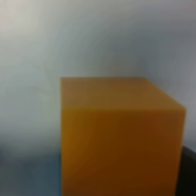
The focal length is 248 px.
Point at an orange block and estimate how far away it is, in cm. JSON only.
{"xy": [119, 134], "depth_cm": 8.6}
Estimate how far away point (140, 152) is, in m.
0.089
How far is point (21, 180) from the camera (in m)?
0.130
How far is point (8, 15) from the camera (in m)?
0.106
